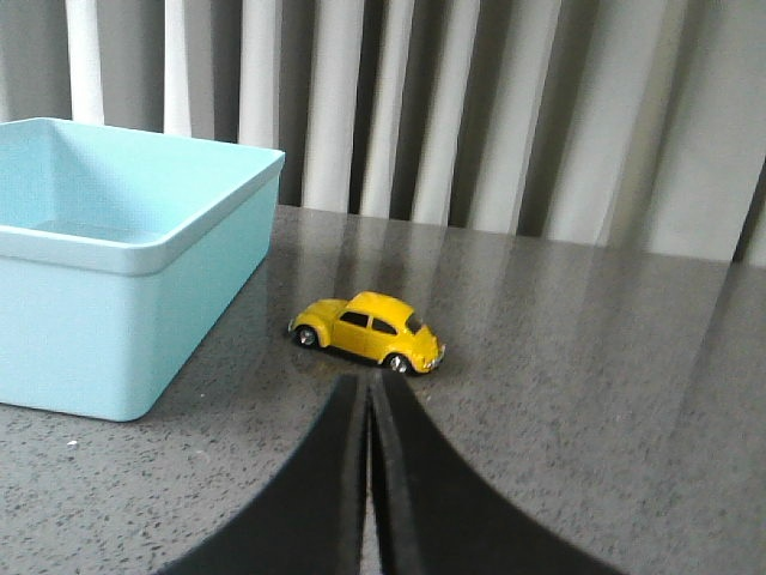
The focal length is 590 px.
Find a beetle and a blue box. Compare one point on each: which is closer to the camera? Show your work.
Beetle: at (369, 332), depth ≈ 40.5 cm
Blue box: at (114, 256), depth ≈ 27.3 cm
Comparison: 27.3 < 40.5
Closer: blue box
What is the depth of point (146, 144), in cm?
56.8
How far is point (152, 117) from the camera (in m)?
0.792
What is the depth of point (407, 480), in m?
0.074
